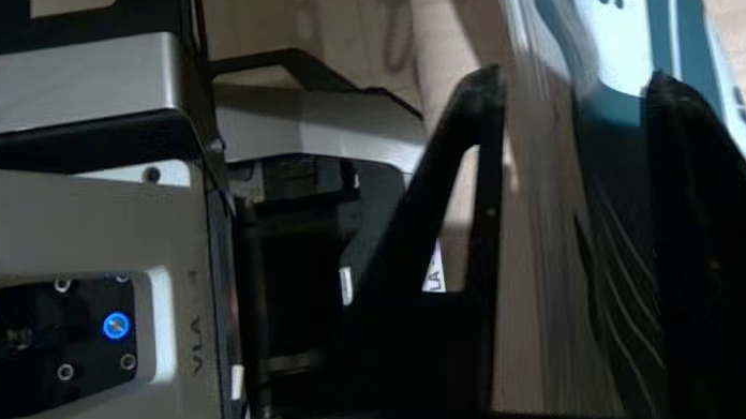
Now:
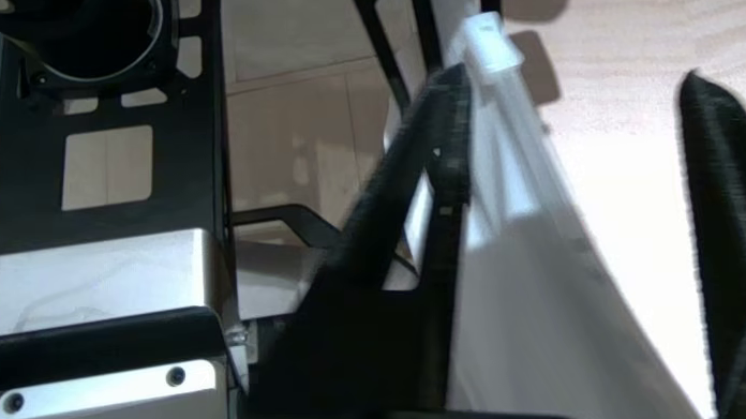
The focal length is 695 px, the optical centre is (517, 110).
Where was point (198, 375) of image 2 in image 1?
[173, 174]
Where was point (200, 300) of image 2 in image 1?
[170, 102]
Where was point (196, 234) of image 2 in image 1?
[163, 38]
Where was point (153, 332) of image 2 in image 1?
[127, 135]
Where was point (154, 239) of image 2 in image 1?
[121, 43]
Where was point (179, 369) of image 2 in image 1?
[154, 168]
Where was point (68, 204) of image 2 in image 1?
[35, 12]
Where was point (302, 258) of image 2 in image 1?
[302, 102]
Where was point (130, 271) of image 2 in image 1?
[99, 75]
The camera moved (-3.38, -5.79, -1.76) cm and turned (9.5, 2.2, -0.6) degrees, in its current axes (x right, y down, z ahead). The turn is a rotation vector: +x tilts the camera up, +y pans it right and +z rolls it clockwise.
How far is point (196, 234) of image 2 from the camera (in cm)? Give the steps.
In image 1: (163, 38)
Lens distortion: small
Corrected for the turn = (163, 38) rotated by (-9.5, -2.2, 0.6) degrees = (130, 149)
Parallax in y = 149 - 234 = -85 px
Pixels from centre = 149 - 110 = 39 px
Depth = (focal length * move down - pixels from centre * move ahead) / parallax = (695 * (-5.79) - 39 * (-1.76)) / (-85) = (-4024.05 - (-68.64)) / (-85) = -3955.41 / (-85) = 46.5 cm
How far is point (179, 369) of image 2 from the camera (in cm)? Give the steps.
In image 1: (154, 168)
Lens distortion: small
Corrected for the turn = (154, 168) rotated by (-9.5, -2.2, 0.6) degrees = (107, 285)
Parallax in y = 285 - 369 = -84 px
Pixels from centre = 285 - 110 = 175 px
Depth = (focal length * move down - pixels from centre * move ahead) / parallax = (695 * (-5.79) - 175 * (-1.76)) / (-84) = (-4024.05 - (-308)) / (-84) = -3716.05 / (-84) = 44.2 cm
